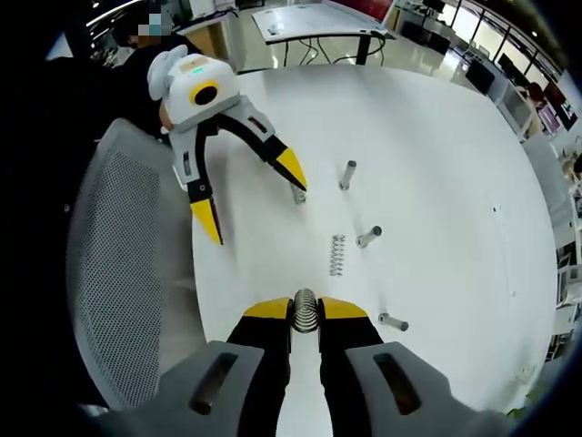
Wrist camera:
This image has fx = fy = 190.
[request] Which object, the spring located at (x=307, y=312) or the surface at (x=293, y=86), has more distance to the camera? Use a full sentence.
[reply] In terms of distance to the camera, between the spring located at (x=307, y=312) and the surface at (x=293, y=86) the larger belongs to the surface at (x=293, y=86).
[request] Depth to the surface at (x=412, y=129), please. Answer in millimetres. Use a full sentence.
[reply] Seen from the camera, the surface at (x=412, y=129) lies at a depth of 324 millimetres.
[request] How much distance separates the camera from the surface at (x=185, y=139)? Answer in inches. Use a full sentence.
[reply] Measured from the camera, the surface at (x=185, y=139) is 6.5 inches away.
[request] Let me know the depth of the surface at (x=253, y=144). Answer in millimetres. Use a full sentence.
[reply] The estimated depth of the surface at (x=253, y=144) from the camera is 203 millimetres.
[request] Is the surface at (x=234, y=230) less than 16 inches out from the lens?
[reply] Yep
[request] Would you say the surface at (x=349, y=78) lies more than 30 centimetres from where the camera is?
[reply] Yep
